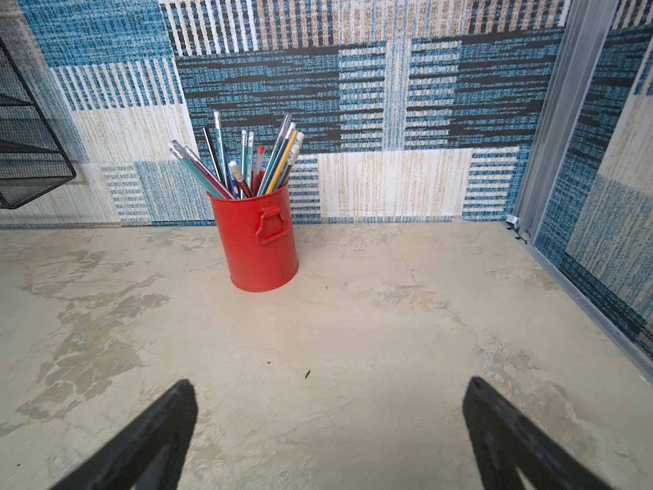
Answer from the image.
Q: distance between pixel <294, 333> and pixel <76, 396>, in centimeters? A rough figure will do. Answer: 20 cm.
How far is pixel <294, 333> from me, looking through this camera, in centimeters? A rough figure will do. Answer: 30 cm.
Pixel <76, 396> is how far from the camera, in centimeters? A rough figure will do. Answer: 25 cm.
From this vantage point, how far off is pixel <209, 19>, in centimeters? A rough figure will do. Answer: 40 cm.
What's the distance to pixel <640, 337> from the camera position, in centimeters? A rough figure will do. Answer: 30 cm.
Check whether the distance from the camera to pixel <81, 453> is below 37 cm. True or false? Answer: True.
